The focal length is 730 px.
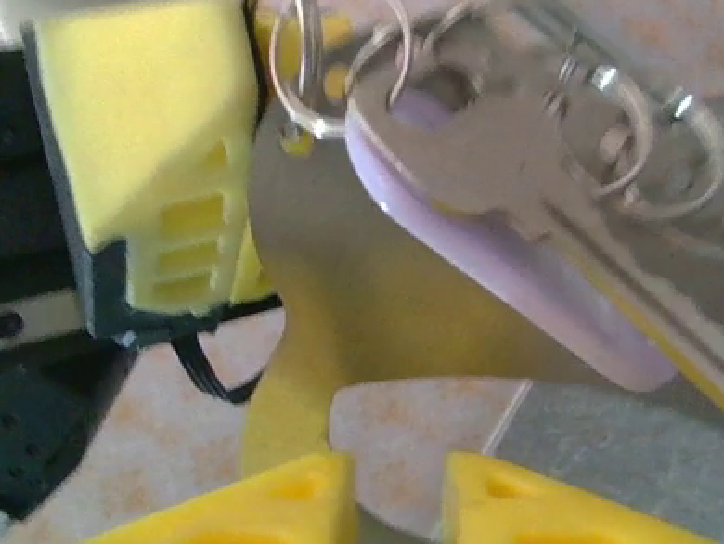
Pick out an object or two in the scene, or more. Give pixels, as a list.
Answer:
- lilac-edged key (496, 220)
- thin wire keyring (286, 23)

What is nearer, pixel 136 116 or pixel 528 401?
pixel 136 116

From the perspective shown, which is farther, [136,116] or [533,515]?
[136,116]

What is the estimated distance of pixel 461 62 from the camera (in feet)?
0.282

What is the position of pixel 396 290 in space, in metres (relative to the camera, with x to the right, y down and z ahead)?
(0.005, 0.002, 0.099)

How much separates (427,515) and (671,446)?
0.376 metres

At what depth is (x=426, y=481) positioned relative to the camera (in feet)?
2.773

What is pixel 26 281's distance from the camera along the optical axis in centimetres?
15.9

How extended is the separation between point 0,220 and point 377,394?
2.278 feet

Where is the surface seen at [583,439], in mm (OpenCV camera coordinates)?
(194, 145, 636)

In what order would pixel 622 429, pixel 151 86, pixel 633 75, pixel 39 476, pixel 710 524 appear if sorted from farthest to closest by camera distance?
pixel 633 75 → pixel 622 429 → pixel 710 524 → pixel 39 476 → pixel 151 86

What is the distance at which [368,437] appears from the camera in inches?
32.55

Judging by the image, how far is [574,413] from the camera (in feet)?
2.187

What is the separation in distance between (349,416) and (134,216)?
29.05 inches

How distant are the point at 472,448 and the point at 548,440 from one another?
0.183 metres

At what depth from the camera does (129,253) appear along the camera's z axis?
11.0 cm

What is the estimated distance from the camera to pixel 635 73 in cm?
83.3

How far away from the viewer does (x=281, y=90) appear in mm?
90
